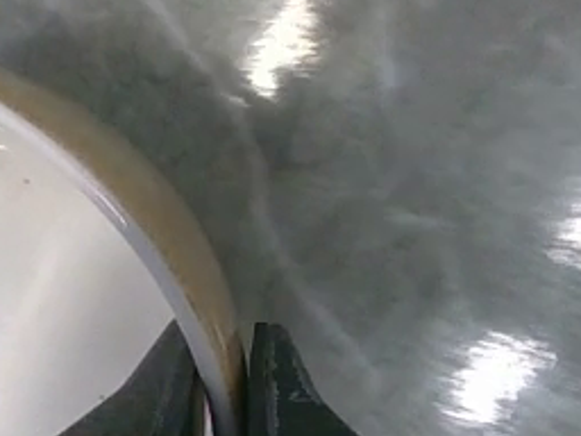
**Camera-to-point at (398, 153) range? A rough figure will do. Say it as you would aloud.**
eighteen centimetres

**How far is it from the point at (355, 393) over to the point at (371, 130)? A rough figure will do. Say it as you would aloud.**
six centimetres

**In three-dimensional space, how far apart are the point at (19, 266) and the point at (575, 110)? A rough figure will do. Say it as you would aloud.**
eleven centimetres

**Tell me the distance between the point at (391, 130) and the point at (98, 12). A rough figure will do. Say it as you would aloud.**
six centimetres

